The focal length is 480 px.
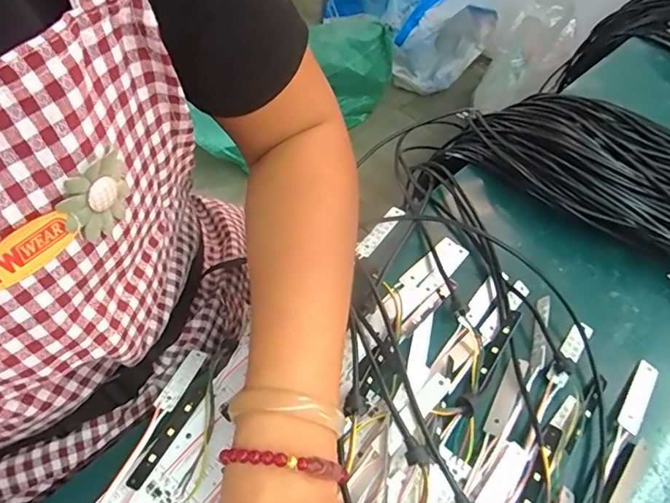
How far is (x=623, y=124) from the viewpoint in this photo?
44.2 centimetres

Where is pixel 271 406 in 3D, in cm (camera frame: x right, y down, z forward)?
(-3.1, 7.5, 23.9)

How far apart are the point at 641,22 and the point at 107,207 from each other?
2.267ft

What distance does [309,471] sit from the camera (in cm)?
22.5

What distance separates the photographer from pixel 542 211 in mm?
412

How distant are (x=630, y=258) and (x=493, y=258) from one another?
11.6cm

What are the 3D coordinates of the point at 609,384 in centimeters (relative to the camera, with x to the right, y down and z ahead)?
(18.6, 9.0, 33.9)

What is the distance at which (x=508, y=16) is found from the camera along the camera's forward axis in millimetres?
1452

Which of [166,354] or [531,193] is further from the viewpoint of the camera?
[531,193]

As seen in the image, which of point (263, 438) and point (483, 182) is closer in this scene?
point (263, 438)

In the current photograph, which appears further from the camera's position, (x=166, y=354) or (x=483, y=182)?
(x=483, y=182)

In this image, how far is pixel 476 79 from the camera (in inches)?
64.72

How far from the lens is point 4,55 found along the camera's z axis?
0.16 m

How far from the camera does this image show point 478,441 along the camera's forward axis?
309 mm

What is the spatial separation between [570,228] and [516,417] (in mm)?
174

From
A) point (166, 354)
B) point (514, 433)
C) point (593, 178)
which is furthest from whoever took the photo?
point (593, 178)

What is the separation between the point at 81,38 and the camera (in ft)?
0.58

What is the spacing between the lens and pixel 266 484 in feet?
0.73

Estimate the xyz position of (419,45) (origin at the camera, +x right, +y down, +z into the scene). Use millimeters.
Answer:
(255, -629, 1458)

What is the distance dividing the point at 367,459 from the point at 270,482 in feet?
0.27

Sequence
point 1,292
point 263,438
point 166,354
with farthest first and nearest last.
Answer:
1. point 166,354
2. point 263,438
3. point 1,292

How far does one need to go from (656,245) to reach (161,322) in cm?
37.6

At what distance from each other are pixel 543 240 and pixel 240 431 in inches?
11.69
